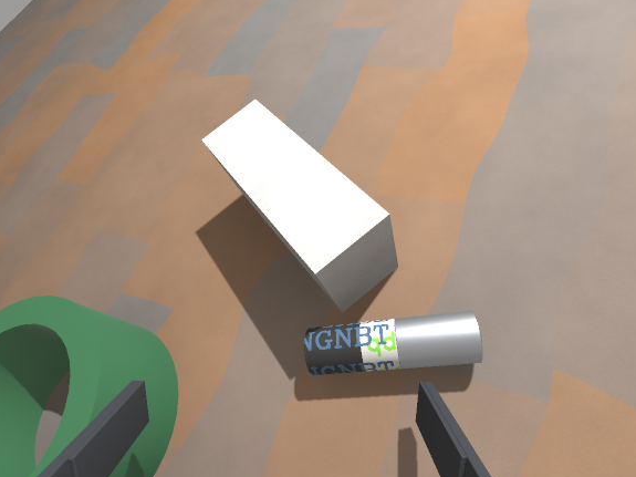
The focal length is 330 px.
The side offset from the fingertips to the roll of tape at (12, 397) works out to 14.8 cm to the left.
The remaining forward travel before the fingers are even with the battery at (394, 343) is 1.2 cm.
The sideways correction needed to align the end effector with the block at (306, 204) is 0.9 cm to the right.
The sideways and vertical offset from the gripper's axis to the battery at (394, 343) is 4.3 cm to the right and 1.7 cm up.
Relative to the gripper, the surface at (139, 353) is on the left.
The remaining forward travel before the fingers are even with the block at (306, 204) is 3.5 cm.
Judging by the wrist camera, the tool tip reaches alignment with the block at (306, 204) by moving up.
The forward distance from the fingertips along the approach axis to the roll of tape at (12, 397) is 5.1 cm.
